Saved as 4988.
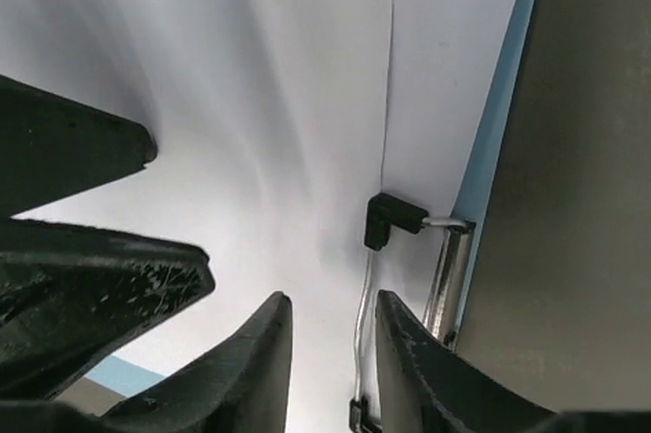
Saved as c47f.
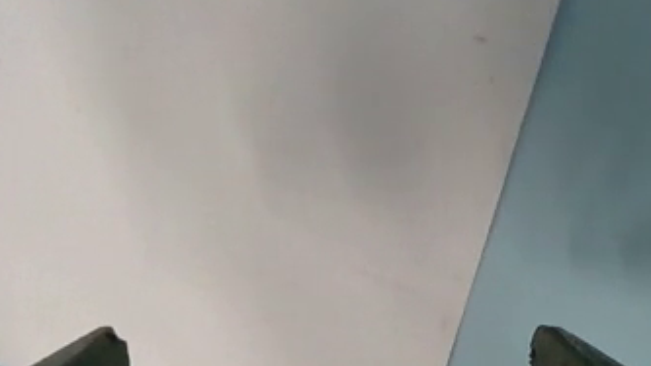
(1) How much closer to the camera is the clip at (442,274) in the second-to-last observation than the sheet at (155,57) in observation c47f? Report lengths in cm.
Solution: 2.4
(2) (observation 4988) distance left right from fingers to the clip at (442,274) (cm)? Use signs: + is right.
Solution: 3.0
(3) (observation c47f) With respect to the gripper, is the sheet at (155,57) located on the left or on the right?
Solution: left
